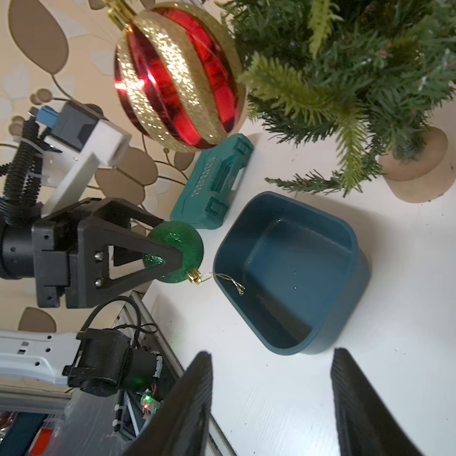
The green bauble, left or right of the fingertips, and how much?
left: 0.092 m
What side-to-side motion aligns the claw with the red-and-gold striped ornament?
left: 0.046 m
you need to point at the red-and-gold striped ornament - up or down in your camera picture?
up
